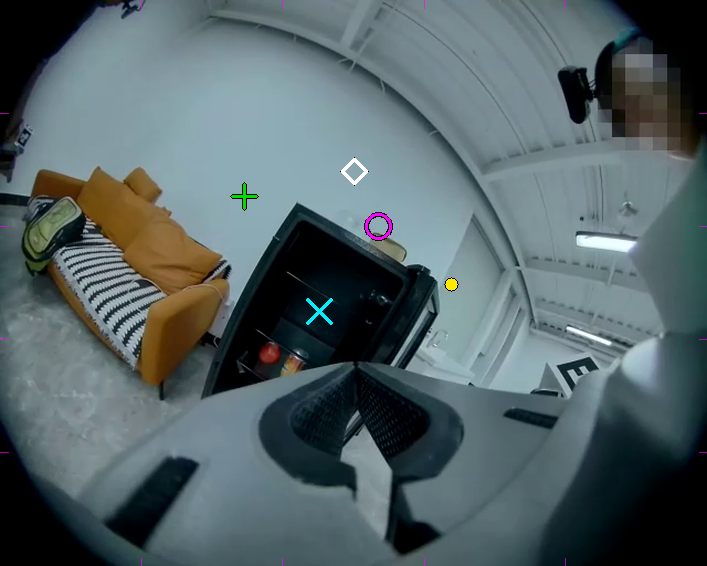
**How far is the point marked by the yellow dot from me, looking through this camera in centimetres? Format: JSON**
{"result_cm": 185.5}

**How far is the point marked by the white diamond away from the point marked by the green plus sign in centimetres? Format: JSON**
{"result_cm": 75.7}

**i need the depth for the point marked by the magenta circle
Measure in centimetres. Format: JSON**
{"result_cm": 121.0}

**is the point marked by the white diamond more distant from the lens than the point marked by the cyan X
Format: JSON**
{"result": true}

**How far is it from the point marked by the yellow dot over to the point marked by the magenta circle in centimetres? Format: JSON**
{"result_cm": 127.3}

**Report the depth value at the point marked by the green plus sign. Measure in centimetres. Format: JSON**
{"result_cm": 86.1}

